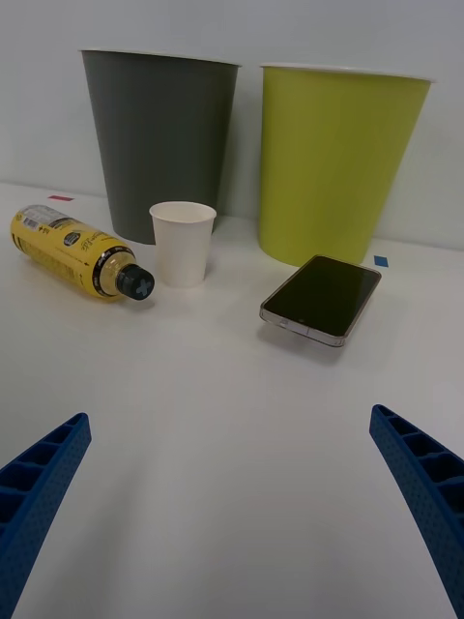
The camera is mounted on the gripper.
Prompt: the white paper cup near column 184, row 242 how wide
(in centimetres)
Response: Approx. 6.0 cm

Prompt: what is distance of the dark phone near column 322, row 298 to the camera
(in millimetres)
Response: Approx. 361 mm

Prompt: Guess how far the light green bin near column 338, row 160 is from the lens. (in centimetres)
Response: Approx. 42.8 cm

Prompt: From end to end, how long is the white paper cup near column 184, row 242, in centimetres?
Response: Approx. 10.1 cm

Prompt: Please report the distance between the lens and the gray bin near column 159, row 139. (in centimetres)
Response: Approx. 45.8 cm

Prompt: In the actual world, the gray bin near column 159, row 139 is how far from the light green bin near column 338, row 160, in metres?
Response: Approx. 0.214 m

